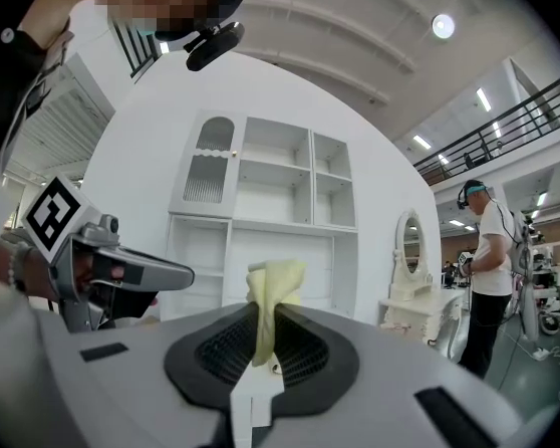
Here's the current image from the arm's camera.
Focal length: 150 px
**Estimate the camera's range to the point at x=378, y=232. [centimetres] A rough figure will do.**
123 cm

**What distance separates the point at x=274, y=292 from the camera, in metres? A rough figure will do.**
0.10 m

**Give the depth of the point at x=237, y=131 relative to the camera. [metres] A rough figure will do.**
0.76 m

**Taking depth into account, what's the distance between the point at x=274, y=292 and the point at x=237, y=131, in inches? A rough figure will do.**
36 in

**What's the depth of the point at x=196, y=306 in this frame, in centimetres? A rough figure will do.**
73 cm

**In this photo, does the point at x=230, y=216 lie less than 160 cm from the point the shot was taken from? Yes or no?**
yes

